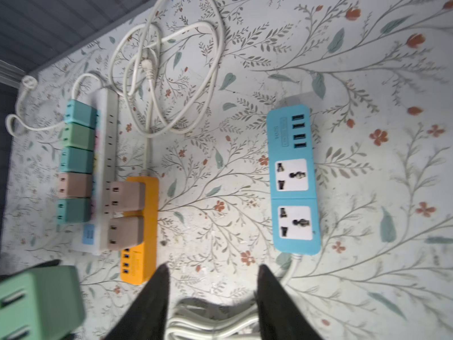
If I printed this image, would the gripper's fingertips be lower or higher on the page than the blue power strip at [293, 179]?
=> The gripper's fingertips are lower in the image.
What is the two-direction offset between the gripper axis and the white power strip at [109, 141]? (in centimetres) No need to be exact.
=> It's 21 centimetres left and 4 centimetres down in the gripper's frame.
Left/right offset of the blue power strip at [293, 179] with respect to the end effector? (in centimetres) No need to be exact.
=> 9 centimetres right or so.
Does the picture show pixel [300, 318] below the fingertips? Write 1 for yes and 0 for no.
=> 1.
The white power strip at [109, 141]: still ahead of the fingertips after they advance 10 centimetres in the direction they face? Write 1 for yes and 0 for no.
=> 1
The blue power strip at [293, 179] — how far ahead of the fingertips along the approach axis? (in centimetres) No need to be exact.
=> It's 13 centimetres.
